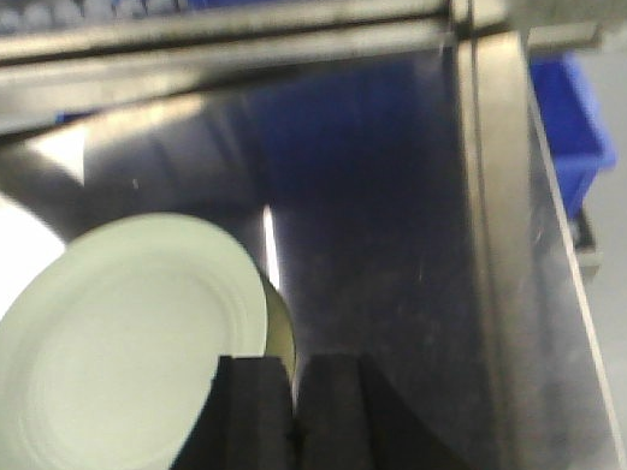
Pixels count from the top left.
Compare the depth of point (353, 402) and point (361, 118). Which is farther? Answer in a sentence. Answer: When point (353, 402) and point (361, 118) are compared by camera distance, the farther is point (361, 118).
Depth ordering question: point (502, 308) in front of point (205, 23) relative to the camera? Write 1 for yes and 0 for no. Answer: 1
Which one is deeper in the image, point (315, 396) or point (300, 170)? Answer in a sentence. Answer: In terms of distance to the camera, between point (300, 170) and point (315, 396) the larger belongs to point (300, 170).
